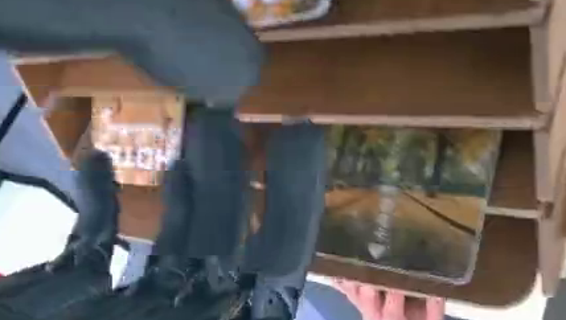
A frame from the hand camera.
distance from camera to the spot at (390, 258)? A rough figure will do. Reply in plain English.
Its depth is about 0.17 m.

So how far away from us is the spot at (17, 221) in this picture? A rough figure will do. Reply in plain English.
3.08 m.

Roughly how far is the spot at (390, 258) from the spot at (53, 169) in the actual scene? A rough figure will do. Reply in plain English.
Around 3.13 m.

Camera-to-spot at (165, 127) range? A rough figure will do. Reply in plain English.
0.22 m.

the depth at the spot at (396, 172)? A rough figure will do. Reply in plain English.
Close to 0.18 m.

How far away does the spot at (3, 189) sit from the point where this was shot? A rough figure will do. Reply in plain English.
Somewhere near 3.10 m.

Estimate the distance that separates the spot at (396, 172) and the spot at (165, 127). A rough figure will do. Reply in plain English.
~0.09 m

Could you tell me how far apart the spot at (17, 221) and the spot at (142, 221) really are? A rough figure will do. Reply in plain English.
It comes to 3.18 m.

